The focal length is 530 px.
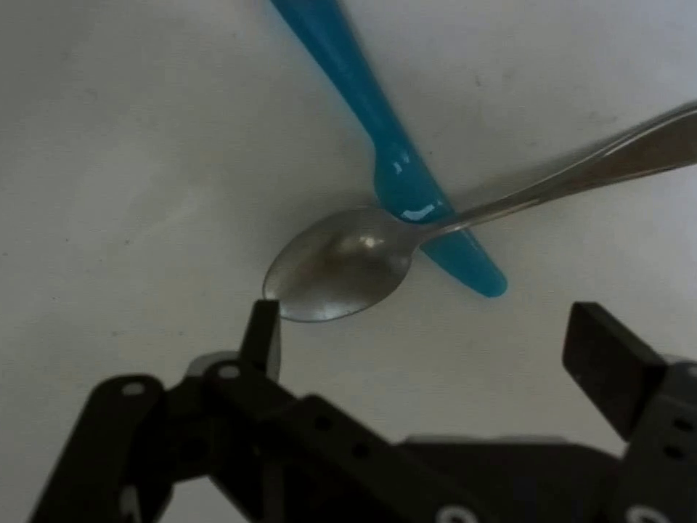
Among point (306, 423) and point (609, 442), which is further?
point (609, 442)

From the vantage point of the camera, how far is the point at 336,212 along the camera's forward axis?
217 mm

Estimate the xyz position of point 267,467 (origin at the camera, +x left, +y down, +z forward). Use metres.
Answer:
(0.015, 0.037, 0.095)

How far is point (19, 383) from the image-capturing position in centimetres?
22.7

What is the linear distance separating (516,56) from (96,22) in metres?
0.158

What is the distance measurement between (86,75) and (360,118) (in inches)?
4.15

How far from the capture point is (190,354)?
0.228m

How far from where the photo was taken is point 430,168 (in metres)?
0.217

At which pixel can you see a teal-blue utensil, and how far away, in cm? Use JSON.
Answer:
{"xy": [353, 80], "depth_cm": 20.2}

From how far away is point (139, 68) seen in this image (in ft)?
0.648

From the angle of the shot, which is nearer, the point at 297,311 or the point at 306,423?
the point at 306,423

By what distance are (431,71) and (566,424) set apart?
17.0cm

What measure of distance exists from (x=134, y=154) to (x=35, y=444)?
14.1 centimetres

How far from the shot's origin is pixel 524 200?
0.726 ft

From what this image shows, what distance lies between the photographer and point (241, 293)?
0.731ft

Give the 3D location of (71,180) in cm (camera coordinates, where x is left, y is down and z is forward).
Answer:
(11.0, -3.2, 20.6)

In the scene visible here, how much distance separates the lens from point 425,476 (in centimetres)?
7.7

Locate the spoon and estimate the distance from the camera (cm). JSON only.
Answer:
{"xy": [345, 265], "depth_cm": 21.5}

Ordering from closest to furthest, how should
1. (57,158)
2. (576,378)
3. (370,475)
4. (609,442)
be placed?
(370,475) → (576,378) → (57,158) → (609,442)
